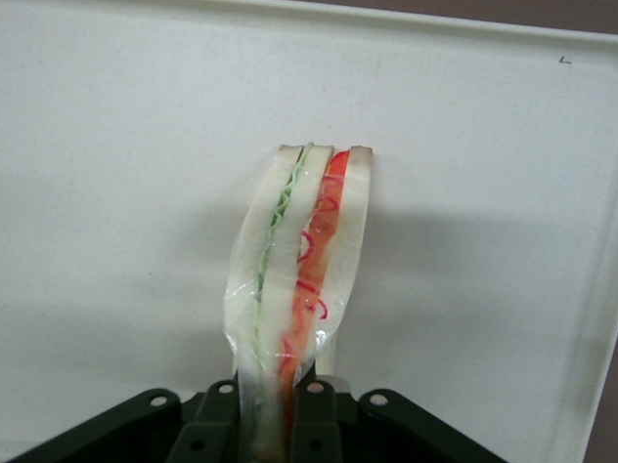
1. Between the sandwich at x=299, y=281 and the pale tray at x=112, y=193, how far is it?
The pale tray at x=112, y=193 and the sandwich at x=299, y=281 sit about 0.121m from each other.
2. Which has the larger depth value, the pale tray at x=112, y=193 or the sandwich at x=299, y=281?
Depth comparison of the pale tray at x=112, y=193 and the sandwich at x=299, y=281: the farther is the pale tray.
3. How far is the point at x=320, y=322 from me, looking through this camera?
In this image, the depth of the point at x=320, y=322 is roughly 0.132m.
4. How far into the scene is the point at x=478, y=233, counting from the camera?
The point at x=478, y=233 sits 0.200m from the camera.
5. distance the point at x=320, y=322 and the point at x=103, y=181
The 3D distance between the point at x=320, y=322 and the point at x=103, y=181 comes to 0.139m.
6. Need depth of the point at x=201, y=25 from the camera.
Along the camera's viewing axis, the point at x=201, y=25 is 0.181m out.
